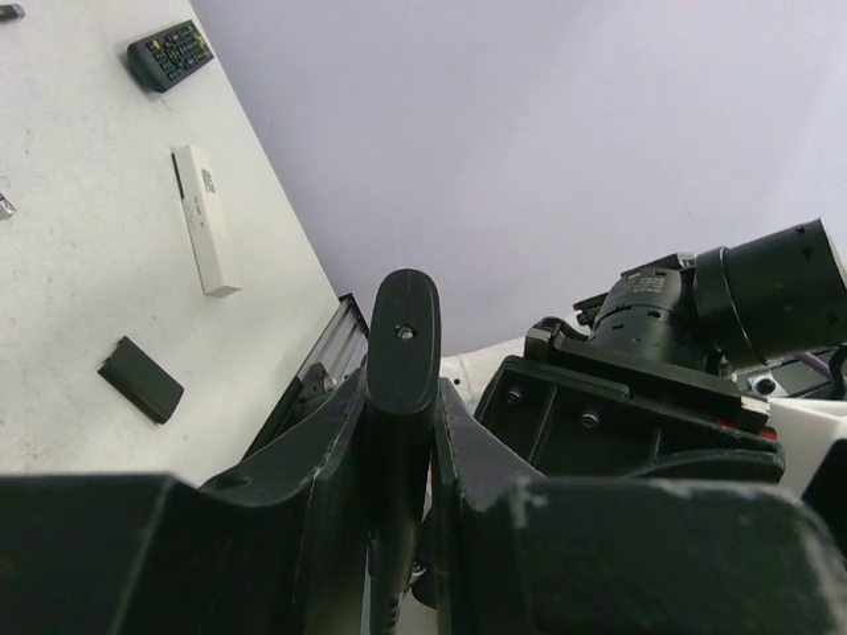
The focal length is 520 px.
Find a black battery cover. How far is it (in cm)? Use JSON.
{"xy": [140, 379], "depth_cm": 37.9}
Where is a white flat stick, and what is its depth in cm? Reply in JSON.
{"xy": [207, 220], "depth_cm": 50.0}
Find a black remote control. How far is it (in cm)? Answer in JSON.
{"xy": [400, 344], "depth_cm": 10.1}
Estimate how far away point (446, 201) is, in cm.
77.0
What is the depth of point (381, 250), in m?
0.807
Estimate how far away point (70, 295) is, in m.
0.354
